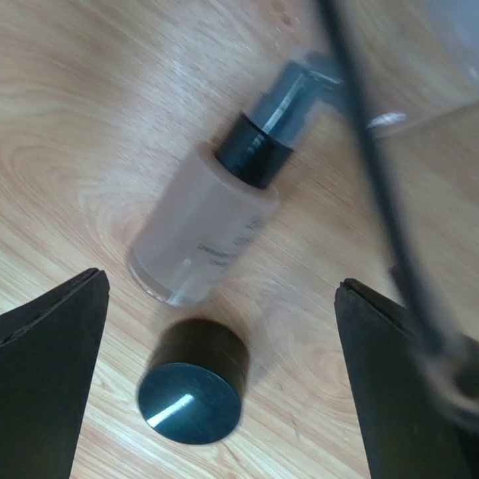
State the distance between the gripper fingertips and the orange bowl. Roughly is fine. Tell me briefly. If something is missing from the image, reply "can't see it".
can't see it
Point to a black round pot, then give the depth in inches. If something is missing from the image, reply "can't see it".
(191, 384), 7 in
